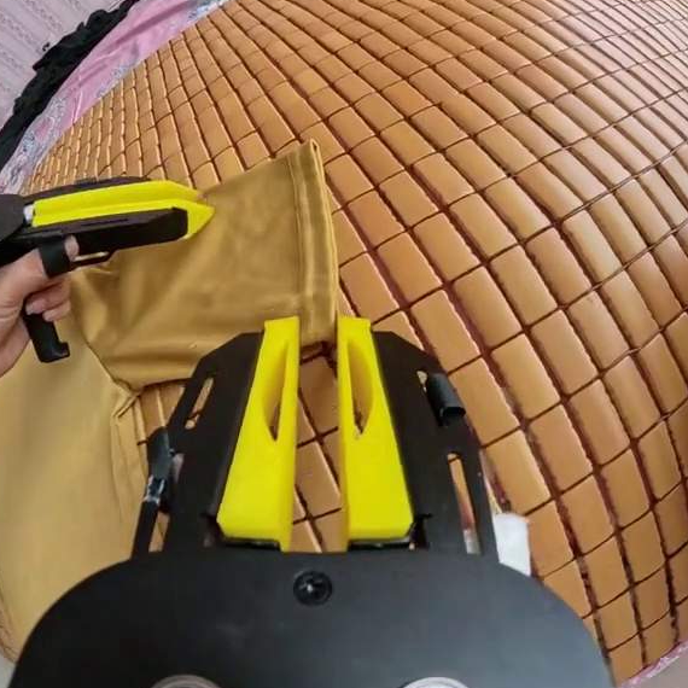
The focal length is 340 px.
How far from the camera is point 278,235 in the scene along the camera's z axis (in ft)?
0.752

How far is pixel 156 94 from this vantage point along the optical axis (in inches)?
13.14

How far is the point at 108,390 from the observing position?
0.836 ft

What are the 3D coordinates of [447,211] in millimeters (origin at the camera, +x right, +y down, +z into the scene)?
(67, -83, 201)

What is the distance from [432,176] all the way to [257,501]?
21.8 centimetres

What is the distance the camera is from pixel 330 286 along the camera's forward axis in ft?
0.671

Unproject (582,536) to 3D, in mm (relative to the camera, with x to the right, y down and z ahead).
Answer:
(135, 108, 147)

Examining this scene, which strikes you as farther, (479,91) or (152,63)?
(152,63)

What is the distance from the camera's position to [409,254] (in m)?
0.202

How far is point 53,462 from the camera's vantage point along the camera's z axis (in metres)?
0.267

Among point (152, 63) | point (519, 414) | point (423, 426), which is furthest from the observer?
point (152, 63)

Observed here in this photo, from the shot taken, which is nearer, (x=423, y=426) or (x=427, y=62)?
(x=423, y=426)

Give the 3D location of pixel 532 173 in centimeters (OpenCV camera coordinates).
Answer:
(12.8, -11.0, 18.9)

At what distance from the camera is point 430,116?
0.710 ft

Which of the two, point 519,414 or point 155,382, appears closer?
point 519,414

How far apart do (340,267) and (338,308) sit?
0.029 metres

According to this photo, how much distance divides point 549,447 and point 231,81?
43.6 cm

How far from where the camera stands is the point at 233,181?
251 mm

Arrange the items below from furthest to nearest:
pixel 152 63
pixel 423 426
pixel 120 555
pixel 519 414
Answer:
pixel 152 63, pixel 120 555, pixel 519 414, pixel 423 426

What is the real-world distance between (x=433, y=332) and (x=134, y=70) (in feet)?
2.098

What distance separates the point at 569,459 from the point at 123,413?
31.8 centimetres

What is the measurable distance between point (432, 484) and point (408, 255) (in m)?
0.160

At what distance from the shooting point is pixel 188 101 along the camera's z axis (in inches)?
12.07
